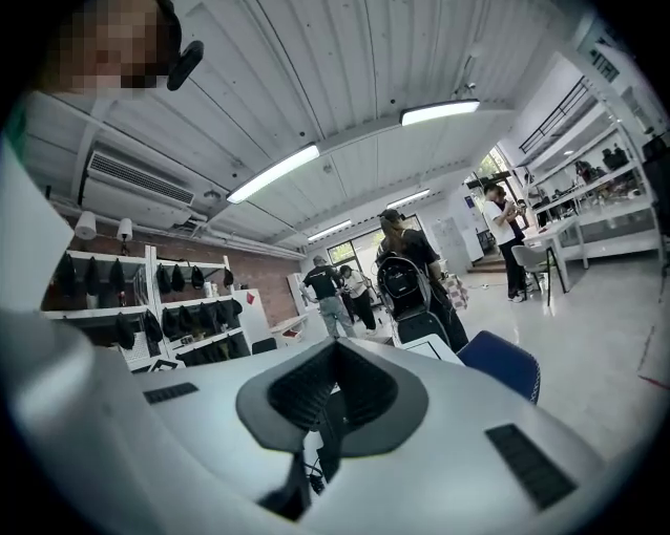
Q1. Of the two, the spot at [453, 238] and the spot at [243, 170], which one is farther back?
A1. The spot at [453, 238]

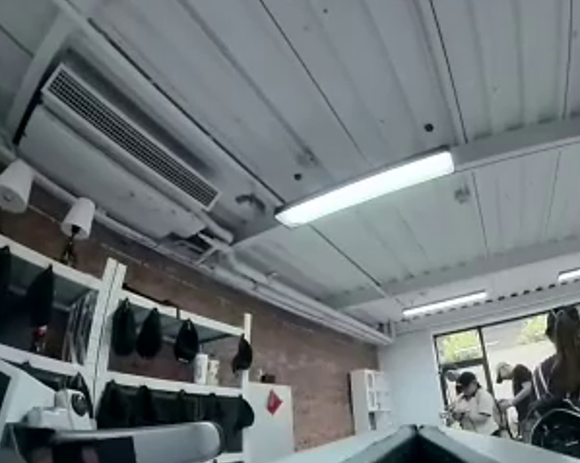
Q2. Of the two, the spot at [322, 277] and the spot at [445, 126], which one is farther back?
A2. The spot at [322, 277]

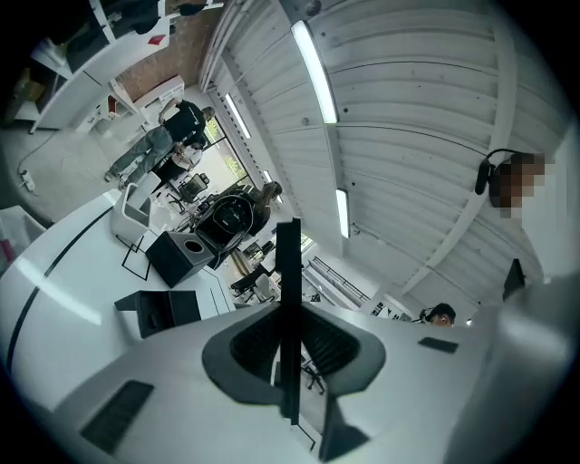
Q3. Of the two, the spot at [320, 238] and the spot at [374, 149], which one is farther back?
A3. The spot at [320, 238]

